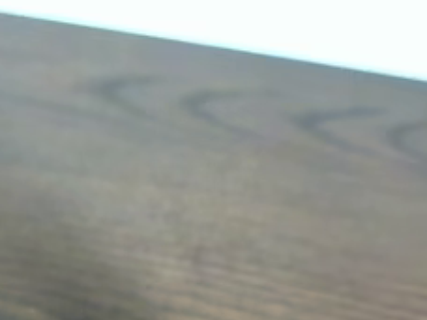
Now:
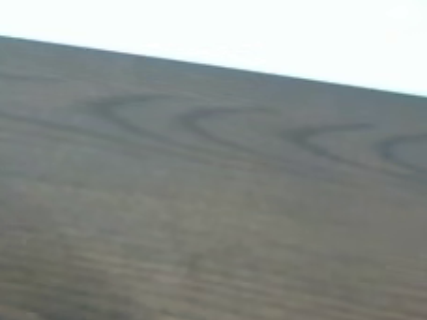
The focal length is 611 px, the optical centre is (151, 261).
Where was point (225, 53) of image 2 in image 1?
[232, 32]
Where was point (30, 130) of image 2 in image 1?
[30, 112]
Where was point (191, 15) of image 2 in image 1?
out of view
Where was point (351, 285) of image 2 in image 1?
[356, 281]
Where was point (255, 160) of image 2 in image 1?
[261, 147]
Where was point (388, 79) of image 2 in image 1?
[399, 63]
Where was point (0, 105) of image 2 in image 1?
out of view
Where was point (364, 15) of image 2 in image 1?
out of view
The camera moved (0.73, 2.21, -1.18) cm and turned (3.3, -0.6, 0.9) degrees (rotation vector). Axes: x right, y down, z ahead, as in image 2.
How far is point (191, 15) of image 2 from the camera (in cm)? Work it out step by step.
Match in image 1: out of view, so can't triangulate
Depth: about 61.3 cm
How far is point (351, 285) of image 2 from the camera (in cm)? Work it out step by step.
Match in image 1: (356, 281)
Lens distortion: small
Corrected for the turn = (356, 281) rotated by (-3.3, 0.6, -0.9) degrees = (364, 313)
Shift in y = 313 - 285 = 28 px
Pixels from centre = 313 - 261 = 52 px
Depth = (focal length * move down - pixels from centre * move ahead) / shift = (611 * 2.21 - 52 * (-1.18)) / 28 = (1350.31 - (-61.36)) / 28 = 1411.67 / 28 = 50.4 cm
